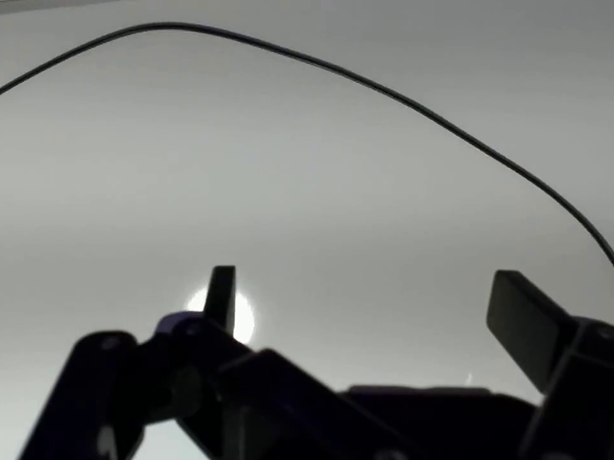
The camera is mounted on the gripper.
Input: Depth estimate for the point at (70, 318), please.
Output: 50.9 cm
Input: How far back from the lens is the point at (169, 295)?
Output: 49.4 cm
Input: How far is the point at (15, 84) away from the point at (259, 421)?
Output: 44.7 cm
